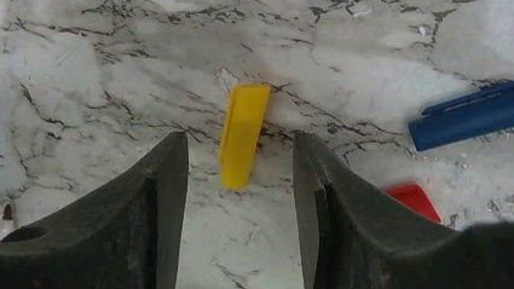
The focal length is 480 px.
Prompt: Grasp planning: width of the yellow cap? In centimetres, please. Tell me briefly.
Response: 1.3 cm

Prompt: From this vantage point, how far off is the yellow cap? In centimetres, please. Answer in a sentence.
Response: The yellow cap sits about 17.4 cm away.

